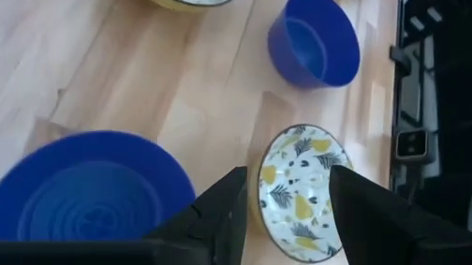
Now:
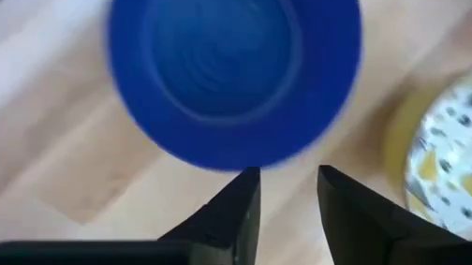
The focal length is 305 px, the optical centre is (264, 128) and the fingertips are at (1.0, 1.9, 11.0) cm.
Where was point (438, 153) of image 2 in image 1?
[303, 194]
